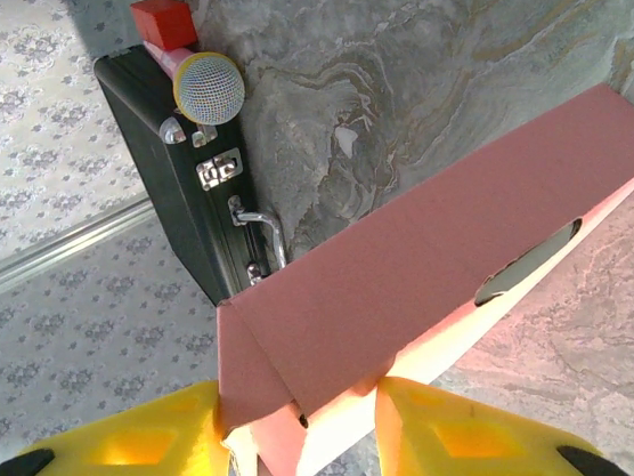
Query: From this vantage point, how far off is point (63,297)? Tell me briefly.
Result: Maybe 774 mm.
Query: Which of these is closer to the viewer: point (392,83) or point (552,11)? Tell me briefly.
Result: Point (552,11), I think.
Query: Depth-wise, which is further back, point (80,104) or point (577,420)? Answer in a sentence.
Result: Point (80,104) lies farther out.
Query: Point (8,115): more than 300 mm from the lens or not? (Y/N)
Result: Y
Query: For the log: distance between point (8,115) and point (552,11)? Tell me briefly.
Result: Looks like 665 mm.
